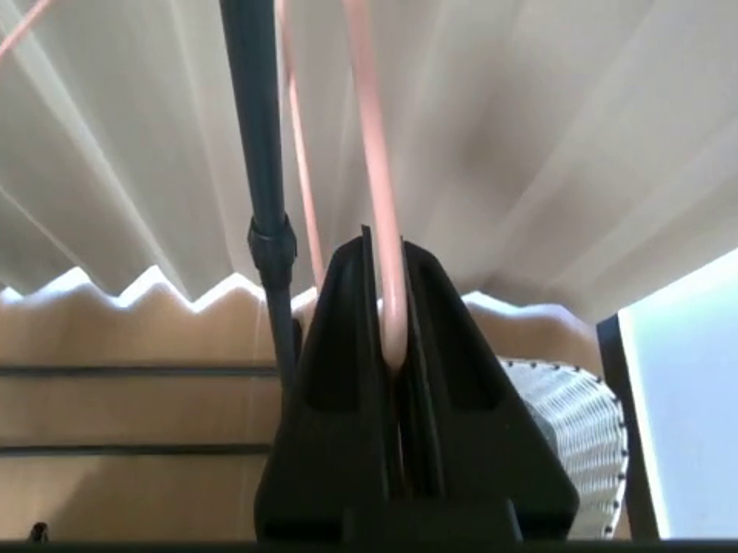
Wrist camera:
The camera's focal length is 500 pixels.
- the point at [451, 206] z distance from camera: 901 mm
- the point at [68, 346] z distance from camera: 982 mm
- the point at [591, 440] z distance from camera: 735 mm
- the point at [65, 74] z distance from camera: 505 mm
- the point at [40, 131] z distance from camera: 588 mm
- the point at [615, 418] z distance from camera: 704 mm
